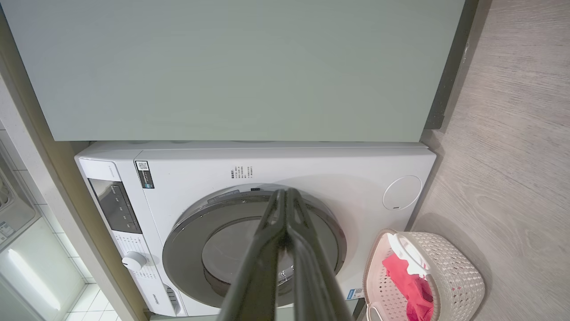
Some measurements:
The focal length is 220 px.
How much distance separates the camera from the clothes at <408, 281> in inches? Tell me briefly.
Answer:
Close to 22.8 inches.
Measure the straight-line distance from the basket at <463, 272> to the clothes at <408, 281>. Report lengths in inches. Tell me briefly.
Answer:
approx 5.8 inches
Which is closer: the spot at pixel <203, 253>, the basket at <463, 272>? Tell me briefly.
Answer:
Going with the basket at <463, 272>.
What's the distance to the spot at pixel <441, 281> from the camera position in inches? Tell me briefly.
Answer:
Depth: 17.1 inches.
